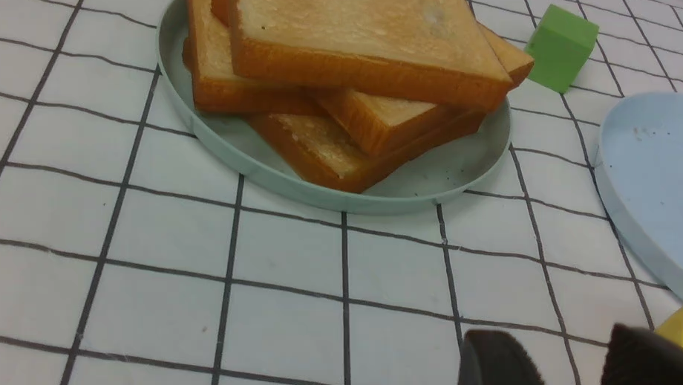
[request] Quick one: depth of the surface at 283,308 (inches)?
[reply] 10
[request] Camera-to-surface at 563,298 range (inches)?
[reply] 12
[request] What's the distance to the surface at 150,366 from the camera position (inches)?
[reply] 9
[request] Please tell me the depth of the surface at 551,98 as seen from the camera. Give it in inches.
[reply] 17
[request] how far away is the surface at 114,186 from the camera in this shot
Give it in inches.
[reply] 11
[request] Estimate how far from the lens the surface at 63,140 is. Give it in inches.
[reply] 11
